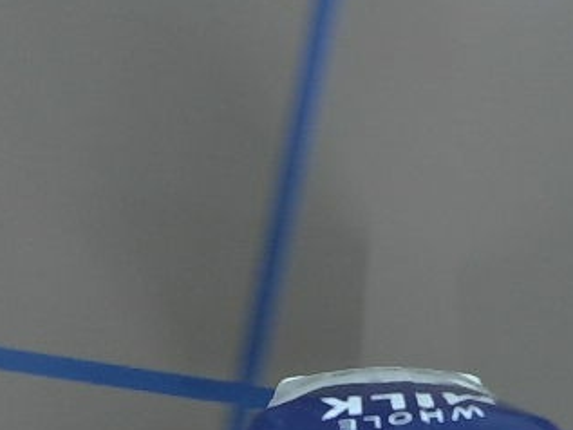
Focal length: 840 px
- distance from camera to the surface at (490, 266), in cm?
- 37.8 centimeters.
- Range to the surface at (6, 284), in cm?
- 39.1 centimeters.
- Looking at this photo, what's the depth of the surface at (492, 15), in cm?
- 37.8 centimeters.
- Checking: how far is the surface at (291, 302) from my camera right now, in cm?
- 38.3 centimeters.
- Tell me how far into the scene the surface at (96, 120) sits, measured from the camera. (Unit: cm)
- 38.8 centimeters.
